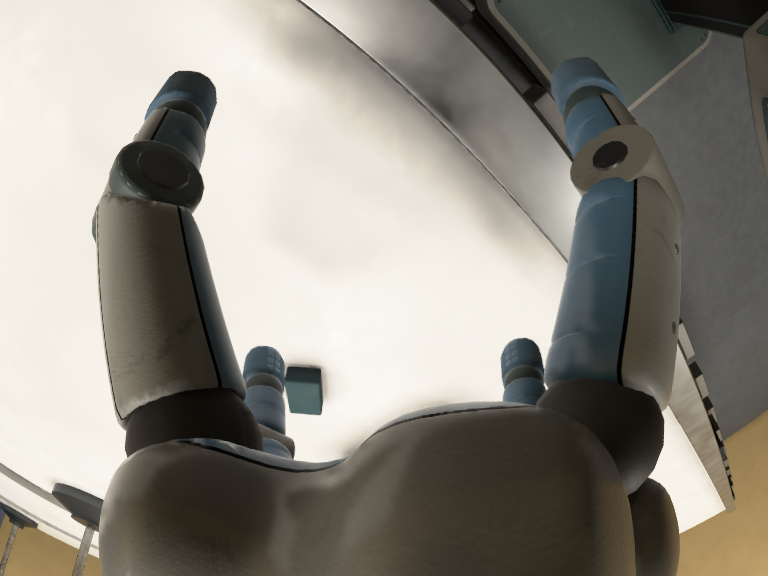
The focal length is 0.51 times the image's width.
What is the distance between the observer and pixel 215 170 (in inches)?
8.55

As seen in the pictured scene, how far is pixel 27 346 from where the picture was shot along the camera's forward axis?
12.87 inches

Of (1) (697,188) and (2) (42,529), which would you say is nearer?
(1) (697,188)

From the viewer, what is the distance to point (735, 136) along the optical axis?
38.84 inches

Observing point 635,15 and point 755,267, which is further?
point 755,267

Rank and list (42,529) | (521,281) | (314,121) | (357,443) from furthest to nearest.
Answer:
(42,529)
(357,443)
(521,281)
(314,121)

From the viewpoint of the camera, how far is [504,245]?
0.832ft

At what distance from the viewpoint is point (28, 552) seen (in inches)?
71.51

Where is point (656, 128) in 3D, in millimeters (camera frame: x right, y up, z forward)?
(900, 527, 1015)

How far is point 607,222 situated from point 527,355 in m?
0.13

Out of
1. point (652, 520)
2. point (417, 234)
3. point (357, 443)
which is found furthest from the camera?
point (357, 443)

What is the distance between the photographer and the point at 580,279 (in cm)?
6.0

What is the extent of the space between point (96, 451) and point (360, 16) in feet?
2.26

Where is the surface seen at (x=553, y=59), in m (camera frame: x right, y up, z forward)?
(0.371, 0.500, 0.710)

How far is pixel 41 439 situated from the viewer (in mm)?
494

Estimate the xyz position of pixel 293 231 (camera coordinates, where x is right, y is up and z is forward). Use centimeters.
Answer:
(-5.8, 3.6, 24.6)

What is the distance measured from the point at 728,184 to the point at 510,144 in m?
1.64

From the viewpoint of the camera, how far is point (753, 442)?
2.40 meters

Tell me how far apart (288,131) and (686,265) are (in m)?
1.79

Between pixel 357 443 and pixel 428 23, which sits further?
pixel 357 443

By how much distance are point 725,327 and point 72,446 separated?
2.70 meters

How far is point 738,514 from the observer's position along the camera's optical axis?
7.053 ft

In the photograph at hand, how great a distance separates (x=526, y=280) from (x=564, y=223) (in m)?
0.07
